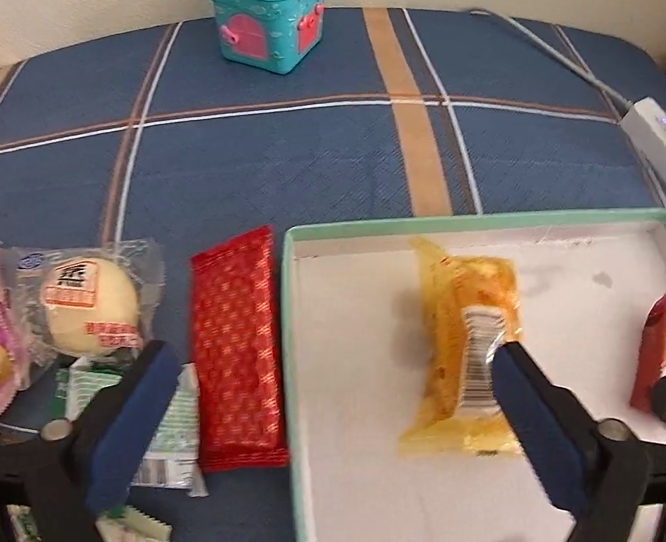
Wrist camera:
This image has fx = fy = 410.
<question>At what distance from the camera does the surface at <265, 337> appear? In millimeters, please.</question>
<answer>182mm</answer>
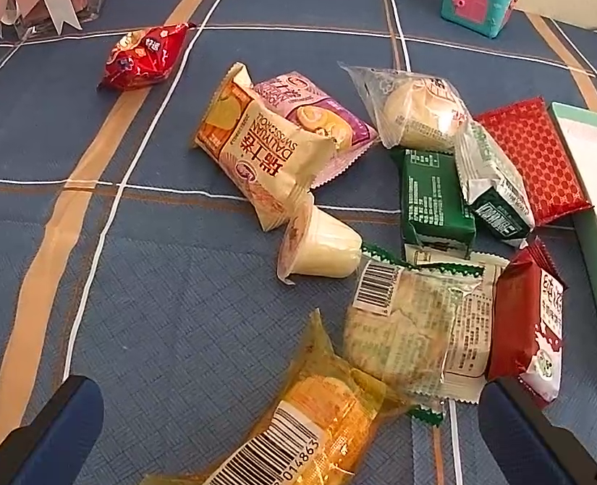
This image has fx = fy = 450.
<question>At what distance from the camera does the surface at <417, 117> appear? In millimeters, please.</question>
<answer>269mm</answer>
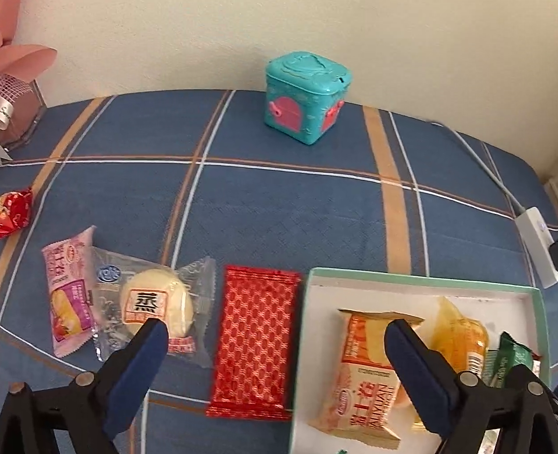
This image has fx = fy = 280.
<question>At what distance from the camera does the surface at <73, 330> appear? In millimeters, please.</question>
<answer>156mm</answer>
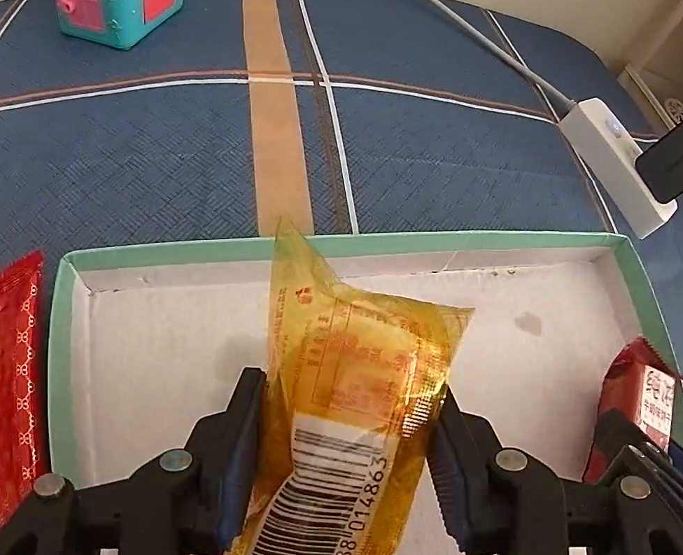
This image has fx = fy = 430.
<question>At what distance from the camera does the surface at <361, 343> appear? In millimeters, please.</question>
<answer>89mm</answer>
